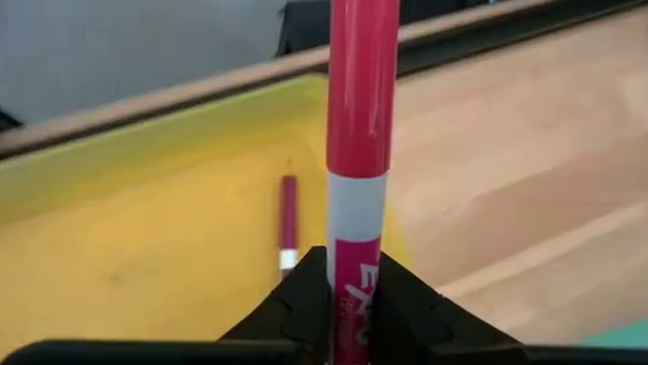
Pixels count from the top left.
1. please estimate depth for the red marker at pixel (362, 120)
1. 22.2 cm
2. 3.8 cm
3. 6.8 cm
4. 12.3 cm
3
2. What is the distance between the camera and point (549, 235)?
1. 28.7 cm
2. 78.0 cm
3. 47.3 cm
1
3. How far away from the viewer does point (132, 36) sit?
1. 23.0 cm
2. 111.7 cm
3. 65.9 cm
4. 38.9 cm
2
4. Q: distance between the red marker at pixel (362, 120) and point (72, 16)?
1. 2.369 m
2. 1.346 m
2
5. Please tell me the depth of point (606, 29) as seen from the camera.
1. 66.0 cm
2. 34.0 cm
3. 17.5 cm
2
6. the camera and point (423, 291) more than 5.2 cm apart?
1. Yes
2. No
1
